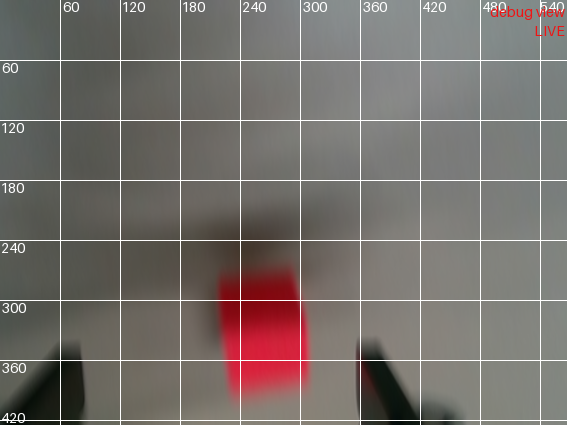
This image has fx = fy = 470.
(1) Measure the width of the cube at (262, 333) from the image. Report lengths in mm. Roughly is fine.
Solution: 31
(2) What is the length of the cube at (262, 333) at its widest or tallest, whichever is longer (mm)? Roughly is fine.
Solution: 47
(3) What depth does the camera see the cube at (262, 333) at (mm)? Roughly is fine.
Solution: 168
